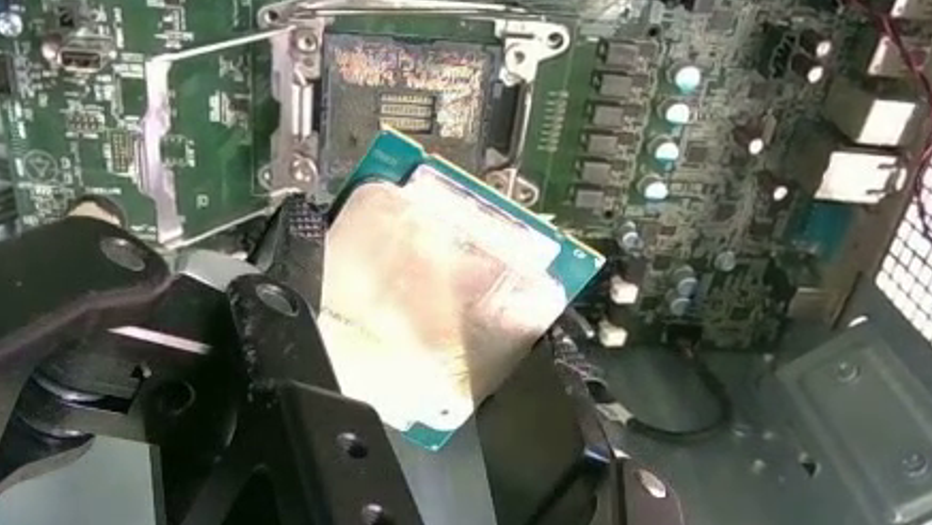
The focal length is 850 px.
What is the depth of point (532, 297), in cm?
14.4
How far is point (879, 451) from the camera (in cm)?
25.0
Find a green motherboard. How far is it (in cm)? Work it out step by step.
Position in the image: (615, 35)
Endpoints: (1, 99), (824, 99)
Apparent span = 824 - 1 = 823 px
True span ~ 28.5 cm
Distance from the camera = focal length * true span / apparent span = 850 * 28.5 / 823 = 29.4 cm
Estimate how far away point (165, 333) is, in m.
0.104
